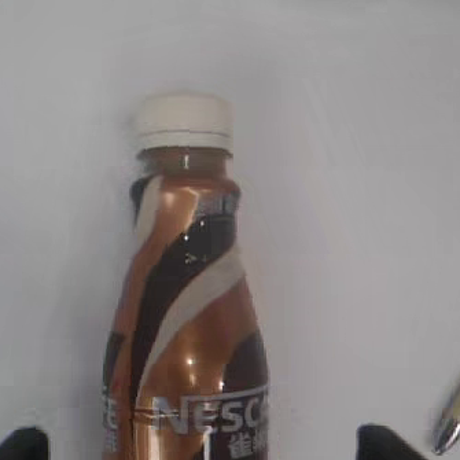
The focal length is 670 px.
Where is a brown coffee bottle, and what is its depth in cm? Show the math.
Location: (190, 403)
Edges: (106, 350), (264, 350)
Size in the image = 264 - 106 = 158 px
Actual size ~ 5.2 cm
Depth = focal length * actual size / size in the image = 670 * 5.2 / 158 = 22.1 cm
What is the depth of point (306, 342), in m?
0.271
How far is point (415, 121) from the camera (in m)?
0.272
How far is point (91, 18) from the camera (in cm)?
24.4
